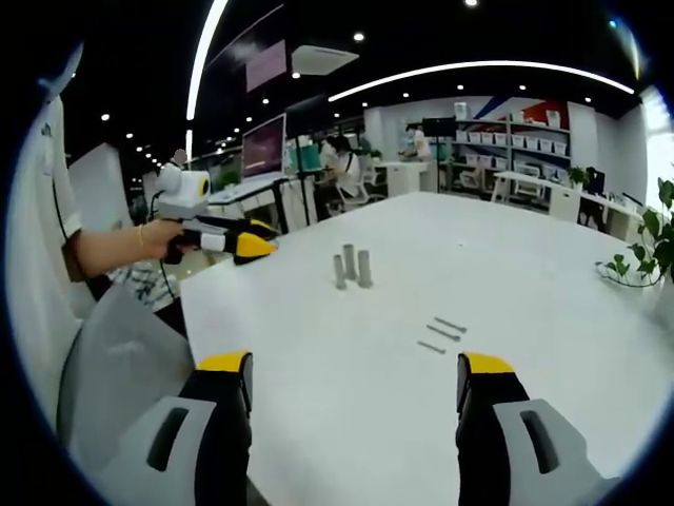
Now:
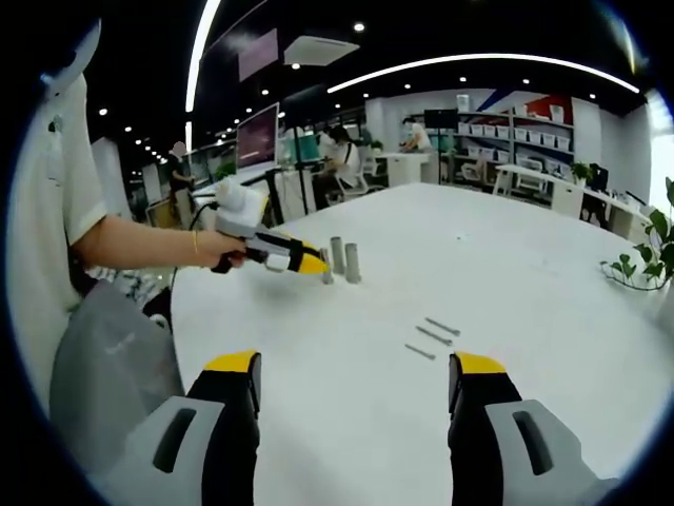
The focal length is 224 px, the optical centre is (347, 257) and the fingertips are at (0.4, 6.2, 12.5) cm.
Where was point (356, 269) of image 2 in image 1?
[368, 274]
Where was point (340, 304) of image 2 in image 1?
[352, 307]
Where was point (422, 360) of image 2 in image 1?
[432, 355]
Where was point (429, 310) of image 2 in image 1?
[436, 310]
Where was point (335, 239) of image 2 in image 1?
[348, 247]
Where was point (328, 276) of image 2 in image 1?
[341, 282]
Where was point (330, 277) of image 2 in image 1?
[343, 283]
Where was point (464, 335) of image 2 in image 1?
[470, 332]
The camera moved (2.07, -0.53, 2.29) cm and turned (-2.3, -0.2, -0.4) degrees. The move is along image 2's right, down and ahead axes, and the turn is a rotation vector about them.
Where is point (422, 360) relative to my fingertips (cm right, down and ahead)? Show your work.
Match in image 1: (432, 355)
Lens distortion: large, but it mostly cancels out here
With the camera's turn undone = (432, 355) rotated by (2.3, 0.2, 0.4) degrees = (431, 345)
Shift in y = 345 − 360 = -15 px
Pixels from centre = 345 − 257 = 88 px
Depth = (focal length × move down − pixels from centre × move ahead) / shift = (224 × (-0.53) − 88 × 2.29) / (-15) = (-118.72 − 201.52) / (-15) = -320.24 / (-15) = 21.3 cm
Right of the camera ≈ 8.0 cm
Down from the camera ≈ 11.0 cm
Offset = (right, down, depth) − fingertips = (8.0, 11.0, 21.3) − (0.4, 6.2, 12.5) = (7.6, 4.8, 8.8) cm
Between the fingers? no
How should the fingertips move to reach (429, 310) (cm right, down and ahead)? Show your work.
Match in image 1: (436, 310)
Lens distortion: small
With the camera's turn undone = (436, 310) rotated by (2.3, 0.2, 0.4) degrees = (436, 301)
Shift in y = 301 − 310 = -9 px, too small to triangulate
Depth by eye ≈ 29.1 cm
Right of the camera ≈ 11.3 cm
Down from the camera ≈ 7.4 cm
Offset = (right, down, depth) − fingertips = (11.3, 7.4, 29.1) − (0.4, 6.2, 12.5) = (10.9, 1.2, 16.6) cm
Between the fingers? no
